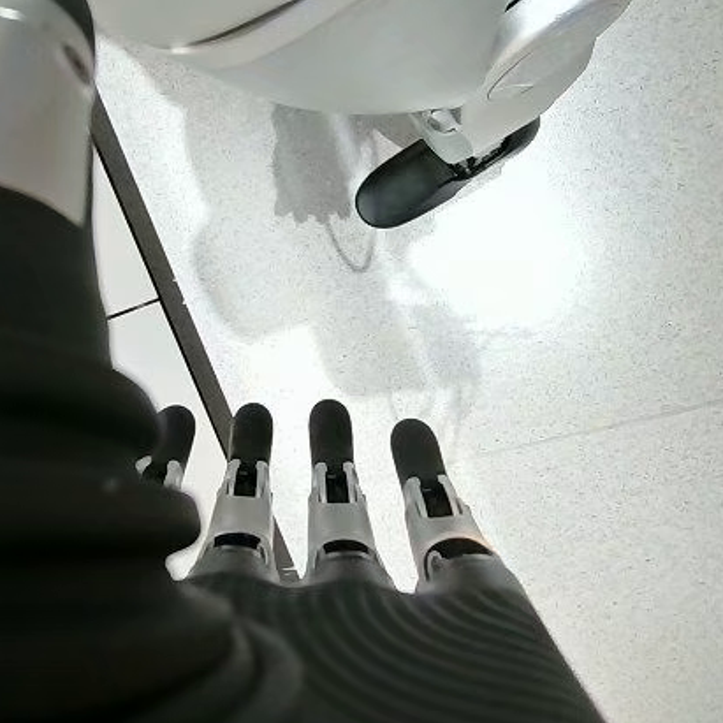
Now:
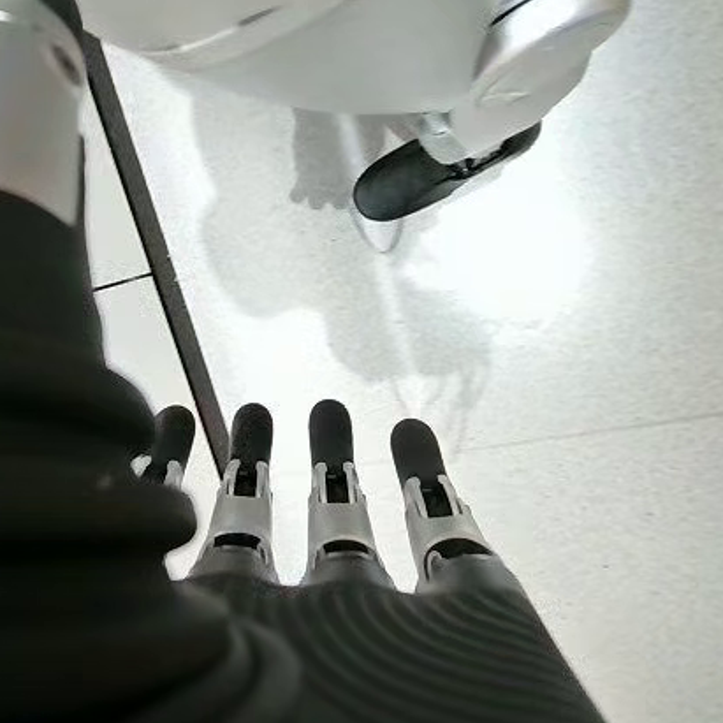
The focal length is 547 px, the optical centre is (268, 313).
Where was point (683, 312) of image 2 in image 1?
[699, 294]
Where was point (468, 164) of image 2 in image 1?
[470, 163]
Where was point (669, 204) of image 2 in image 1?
[674, 188]
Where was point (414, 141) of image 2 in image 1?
[417, 143]
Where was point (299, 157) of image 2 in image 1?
[299, 171]
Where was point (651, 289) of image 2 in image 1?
[665, 273]
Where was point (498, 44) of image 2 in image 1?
[510, 33]
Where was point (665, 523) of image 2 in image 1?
[704, 510]
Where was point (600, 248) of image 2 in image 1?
[610, 237]
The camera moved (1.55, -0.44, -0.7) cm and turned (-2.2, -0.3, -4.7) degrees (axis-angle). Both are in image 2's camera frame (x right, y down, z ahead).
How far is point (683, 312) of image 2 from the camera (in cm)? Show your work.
Match in image 1: (699, 294)
Lens distortion: too large to triangulate
Estimated depth ~ 52.4 cm
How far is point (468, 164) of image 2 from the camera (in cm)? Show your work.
Match in image 1: (470, 163)
Lens distortion: small
With the camera's turn undone = (470, 163) rotated by (2.2, 0.3, 4.7) degrees = (488, 157)
Parallax in x = 488 - 468 = 20 px
Pixels from centre = 488 - 268 = 220 px
Depth = (focal length * move right - pixels from centre * move ahead) / parallax = (547 * 1.55 - 220 * (-0.7)) / 20 = (847.85 - (-154)) / 20 = 1001.85 / 20 = 50.1 cm
